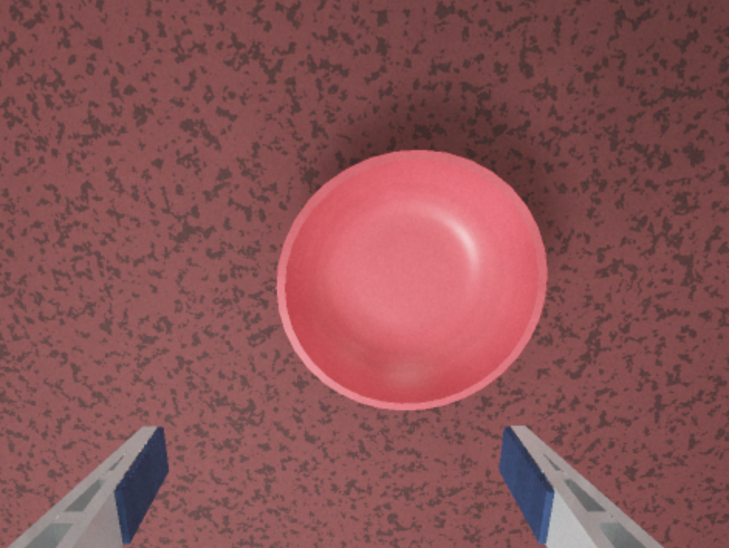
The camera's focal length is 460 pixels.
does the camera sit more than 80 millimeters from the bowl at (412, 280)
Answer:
yes
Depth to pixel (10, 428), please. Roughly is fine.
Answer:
roughly 203 millimeters
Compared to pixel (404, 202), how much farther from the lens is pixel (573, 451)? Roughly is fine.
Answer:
roughly 35 millimeters
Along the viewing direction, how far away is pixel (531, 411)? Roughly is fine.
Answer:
roughly 210 millimeters
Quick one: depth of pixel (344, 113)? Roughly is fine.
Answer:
roughly 178 millimeters
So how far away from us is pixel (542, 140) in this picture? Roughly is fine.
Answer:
roughly 184 millimeters
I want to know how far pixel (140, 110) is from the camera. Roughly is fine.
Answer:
roughly 175 millimeters
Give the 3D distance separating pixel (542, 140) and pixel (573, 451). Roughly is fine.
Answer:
roughly 139 millimeters
